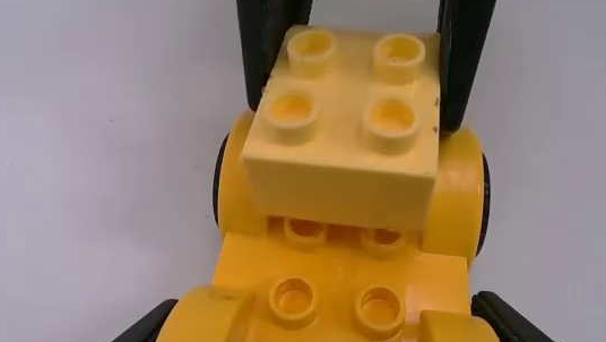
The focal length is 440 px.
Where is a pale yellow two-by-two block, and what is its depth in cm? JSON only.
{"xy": [339, 173], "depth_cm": 7.4}
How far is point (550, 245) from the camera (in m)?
0.115
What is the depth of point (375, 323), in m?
0.084
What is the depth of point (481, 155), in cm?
9.6
